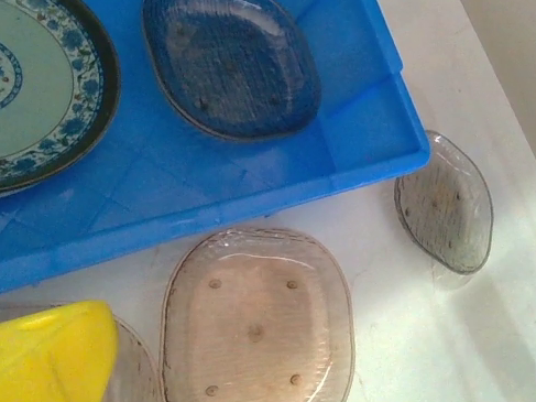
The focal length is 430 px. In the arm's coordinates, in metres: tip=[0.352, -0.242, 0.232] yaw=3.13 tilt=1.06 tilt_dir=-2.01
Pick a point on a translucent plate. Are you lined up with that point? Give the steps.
Translucent plate: at (259, 328)
Where the gripper would land, going straight down: (114, 355)
Error right in the image ~ 0.093 m
Error up in the image ~ 0.020 m
Image right, in the arm's axes = (cos(yaw), sin(yaw)) = (cos(3.13), sin(3.13)) = (-1.000, 0.012)
Image up, in the arm's axes = (-sin(yaw), cos(yaw)) = (-0.012, -1.000)
Move = error right * image right + error up * image up = 0.093 * (-1.000, 0.012) + 0.020 * (-0.012, -1.000) = (-0.093, -0.019) m
Goal = tip + move = (0.352, -0.242) + (-0.093, -0.019) = (0.259, -0.261) m
Length of the move = sqrt((-0.093)**2 + (-0.019)**2) = 0.095 m
Lined up (within 0.02 m)? 0.095 >= 0.02, so no
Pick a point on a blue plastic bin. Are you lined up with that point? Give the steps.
Blue plastic bin: at (161, 182)
Where the gripper would land, going straight down: (114, 355)
Error right in the image ~ 0.007 m
Error up in the image ~ 0.108 m
Image right, in the arm's axes = (cos(yaw), sin(yaw)) = (cos(3.13), sin(3.13)) = (-1.000, 0.012)
Image up, in the arm's axes = (-sin(yaw), cos(yaw)) = (-0.012, -1.000)
Move = error right * image right + error up * image up = 0.007 * (-1.000, 0.012) + 0.108 * (-0.012, -1.000) = (-0.008, -0.108) m
Goal = tip + move = (0.352, -0.242) + (-0.008, -0.108) = (0.344, -0.350) m
Length of the move = sqrt((-0.008)**2 + (-0.108)**2) = 0.108 m
Lined up (within 0.02 m)? 0.108 >= 0.02, so no
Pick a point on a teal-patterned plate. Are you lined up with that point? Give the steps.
Teal-patterned plate: at (45, 77)
Where the gripper would land, going straight down: (114, 355)
Error right in the image ~ -0.075 m
Error up in the image ~ 0.150 m
Image right, in the arm's axes = (cos(yaw), sin(yaw)) = (cos(3.13), sin(3.13)) = (-1.000, 0.012)
Image up, in the arm's axes = (-sin(yaw), cos(yaw)) = (-0.012, -1.000)
Move = error right * image right + error up * image up = -0.075 * (-1.000, 0.012) + 0.150 * (-0.012, -1.000) = (0.073, -0.151) m
Goal = tip + move = (0.352, -0.242) + (0.073, -0.151) = (0.425, -0.393) m
Length of the move = sqrt(0.073**2 + (-0.151)**2) = 0.168 m
Lined up (within 0.02 m)? 0.168 >= 0.02, so no
